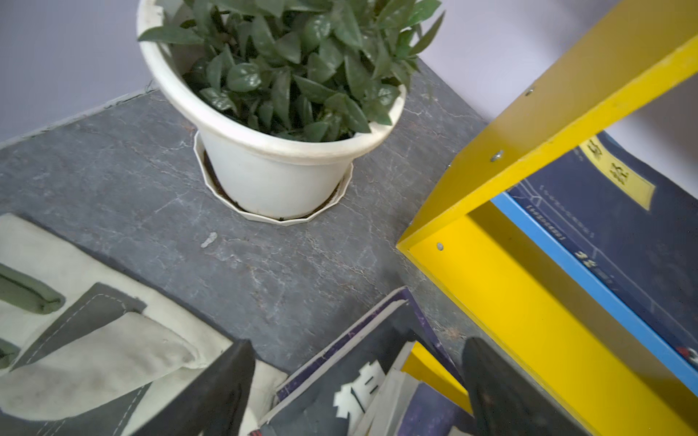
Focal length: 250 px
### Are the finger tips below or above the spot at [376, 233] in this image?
below

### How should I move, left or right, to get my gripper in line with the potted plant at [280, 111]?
left

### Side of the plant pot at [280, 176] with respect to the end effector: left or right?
left

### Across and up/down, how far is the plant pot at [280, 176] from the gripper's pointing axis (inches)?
left by 2.0 in, up by 1.3 in

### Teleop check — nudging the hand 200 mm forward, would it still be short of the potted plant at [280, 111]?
nope

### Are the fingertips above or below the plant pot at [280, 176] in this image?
below

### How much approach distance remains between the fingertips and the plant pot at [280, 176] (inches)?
4.2 in

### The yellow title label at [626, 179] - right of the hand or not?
yep

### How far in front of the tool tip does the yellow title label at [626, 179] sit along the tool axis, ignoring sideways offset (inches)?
5.3 in

